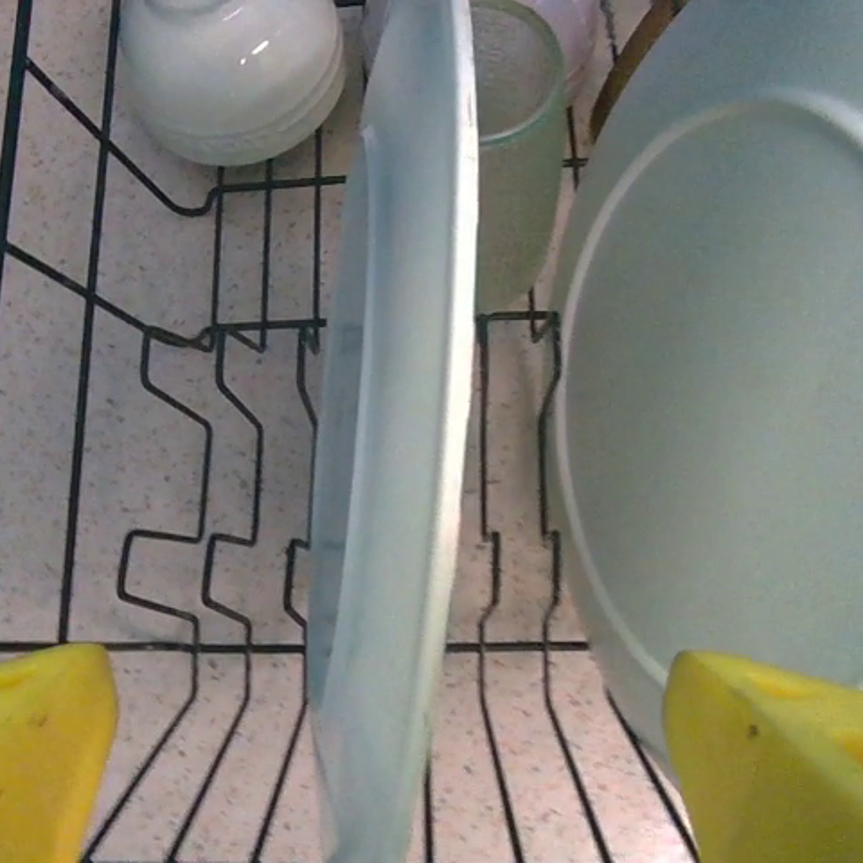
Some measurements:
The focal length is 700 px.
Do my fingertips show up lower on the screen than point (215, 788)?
No.
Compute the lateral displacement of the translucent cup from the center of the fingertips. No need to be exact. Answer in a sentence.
The TCP must translate sideways to align with the translucent cup, by 40 mm to the right.
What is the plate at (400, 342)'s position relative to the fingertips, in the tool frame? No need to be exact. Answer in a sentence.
The end effector reaches the plate at (400, 342) with its fingertips after moving 2 mm to the right, 35 mm up and 38 mm forward.
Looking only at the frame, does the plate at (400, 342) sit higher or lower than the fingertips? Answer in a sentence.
The plate at (400, 342) is higher in the frame.
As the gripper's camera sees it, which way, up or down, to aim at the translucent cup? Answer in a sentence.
For the jaws to point directly at the translucent cup, the camera frame direction is up.
